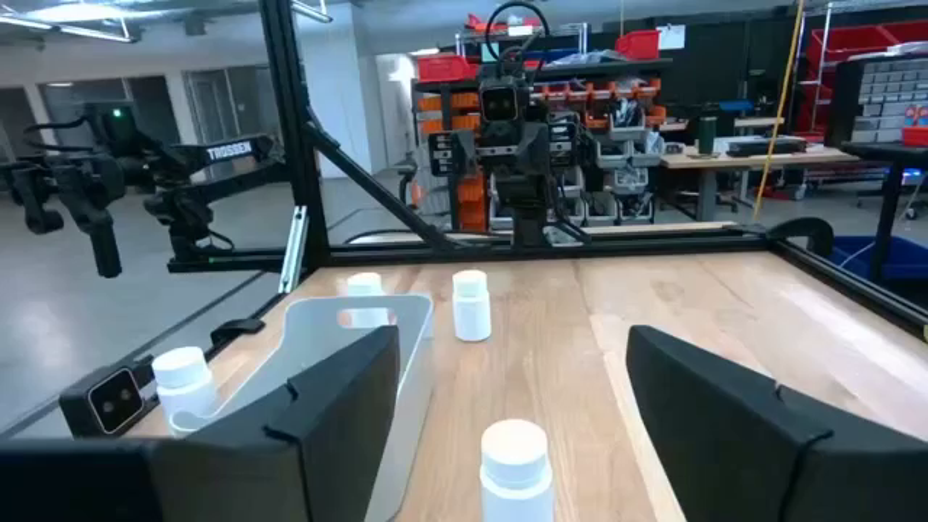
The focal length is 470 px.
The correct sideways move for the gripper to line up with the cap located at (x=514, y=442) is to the right.
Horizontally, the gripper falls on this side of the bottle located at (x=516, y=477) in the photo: left
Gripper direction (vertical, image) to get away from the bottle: up.
